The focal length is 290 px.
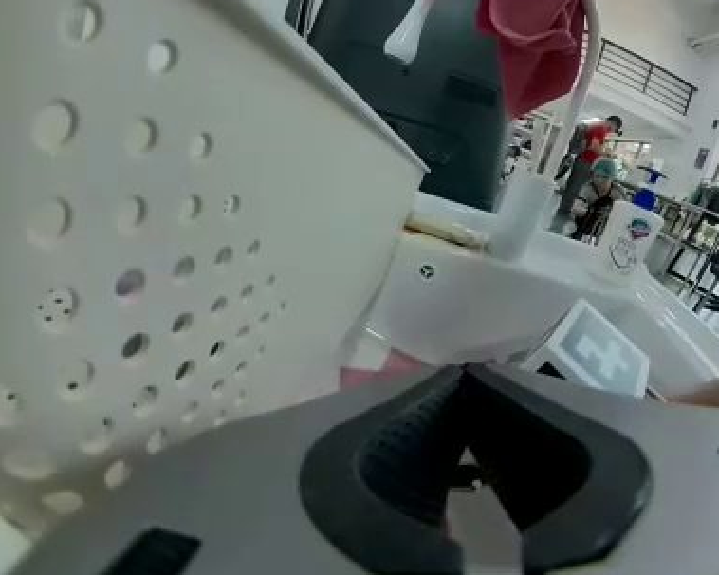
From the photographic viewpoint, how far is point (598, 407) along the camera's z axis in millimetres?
57

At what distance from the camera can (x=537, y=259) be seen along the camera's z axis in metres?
0.325

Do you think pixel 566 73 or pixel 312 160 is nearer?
pixel 312 160

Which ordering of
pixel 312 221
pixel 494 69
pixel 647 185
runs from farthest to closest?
pixel 494 69 → pixel 647 185 → pixel 312 221

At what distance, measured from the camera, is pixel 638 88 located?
8.658 feet

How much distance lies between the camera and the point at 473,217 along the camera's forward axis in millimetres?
368

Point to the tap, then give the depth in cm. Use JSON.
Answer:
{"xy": [592, 27], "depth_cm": 14.9}

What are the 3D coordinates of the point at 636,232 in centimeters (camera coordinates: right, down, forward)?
(34.4, -5.3, 24.7)

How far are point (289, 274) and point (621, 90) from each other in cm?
627.7

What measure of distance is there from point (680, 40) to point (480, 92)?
6573 millimetres

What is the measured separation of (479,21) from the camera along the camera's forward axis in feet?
0.601

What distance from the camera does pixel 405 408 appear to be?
79mm

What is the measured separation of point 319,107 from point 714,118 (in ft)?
21.972

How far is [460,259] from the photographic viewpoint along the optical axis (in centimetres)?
31.7

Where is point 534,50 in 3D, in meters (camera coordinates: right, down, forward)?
(0.137, -0.202, 0.157)

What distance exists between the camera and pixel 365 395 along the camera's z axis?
0.295 feet

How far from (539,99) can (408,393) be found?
11.88 inches

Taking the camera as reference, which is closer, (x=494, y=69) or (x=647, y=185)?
(x=647, y=185)
